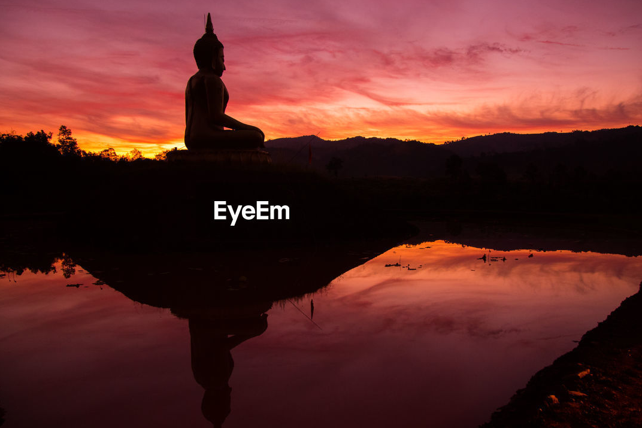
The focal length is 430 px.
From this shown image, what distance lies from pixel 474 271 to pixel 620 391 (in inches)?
233

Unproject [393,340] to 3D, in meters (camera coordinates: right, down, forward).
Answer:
(0.94, 1.64, 5.59)

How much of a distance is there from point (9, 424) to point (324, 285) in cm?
554

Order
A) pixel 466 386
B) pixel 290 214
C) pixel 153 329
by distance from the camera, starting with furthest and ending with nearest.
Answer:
1. pixel 290 214
2. pixel 153 329
3. pixel 466 386

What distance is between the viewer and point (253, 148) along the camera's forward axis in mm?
15325

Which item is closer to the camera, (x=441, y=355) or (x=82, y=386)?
(x=82, y=386)

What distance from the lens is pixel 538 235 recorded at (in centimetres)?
1618

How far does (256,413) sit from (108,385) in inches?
64.7

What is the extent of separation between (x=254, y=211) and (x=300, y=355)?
8730 mm

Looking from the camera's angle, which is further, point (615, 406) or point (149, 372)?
point (149, 372)

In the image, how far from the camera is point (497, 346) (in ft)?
17.7

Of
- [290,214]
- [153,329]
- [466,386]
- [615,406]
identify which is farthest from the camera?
[290,214]

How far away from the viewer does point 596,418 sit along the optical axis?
11.5ft

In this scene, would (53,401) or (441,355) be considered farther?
(441,355)

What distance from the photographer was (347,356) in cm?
504

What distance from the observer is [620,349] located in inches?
195

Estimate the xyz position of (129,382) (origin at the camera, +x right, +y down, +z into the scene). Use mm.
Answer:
(-1969, 1738, 4367)

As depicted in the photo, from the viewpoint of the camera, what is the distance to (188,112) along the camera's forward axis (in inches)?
609

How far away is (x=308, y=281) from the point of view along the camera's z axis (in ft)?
28.7

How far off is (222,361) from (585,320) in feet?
17.3

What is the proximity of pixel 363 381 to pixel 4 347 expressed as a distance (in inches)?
179

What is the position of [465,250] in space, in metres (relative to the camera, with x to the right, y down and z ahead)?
(4.27, 1.08, 12.74)

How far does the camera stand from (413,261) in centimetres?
1098
